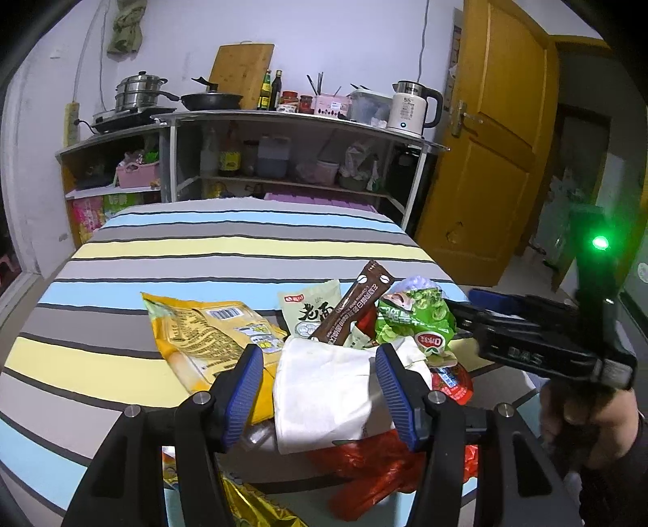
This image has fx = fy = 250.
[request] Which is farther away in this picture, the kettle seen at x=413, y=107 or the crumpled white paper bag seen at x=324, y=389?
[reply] kettle
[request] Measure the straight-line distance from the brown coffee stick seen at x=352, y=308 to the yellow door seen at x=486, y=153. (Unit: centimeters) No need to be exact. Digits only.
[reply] 125
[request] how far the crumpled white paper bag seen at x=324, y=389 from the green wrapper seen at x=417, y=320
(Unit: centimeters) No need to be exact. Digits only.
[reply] 8
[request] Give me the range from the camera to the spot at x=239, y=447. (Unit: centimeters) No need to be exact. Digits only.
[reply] 13
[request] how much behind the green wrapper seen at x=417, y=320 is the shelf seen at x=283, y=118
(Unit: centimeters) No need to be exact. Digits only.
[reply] 62
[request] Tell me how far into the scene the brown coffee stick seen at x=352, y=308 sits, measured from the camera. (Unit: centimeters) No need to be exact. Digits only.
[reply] 18
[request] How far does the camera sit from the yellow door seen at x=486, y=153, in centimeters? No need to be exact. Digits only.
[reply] 90
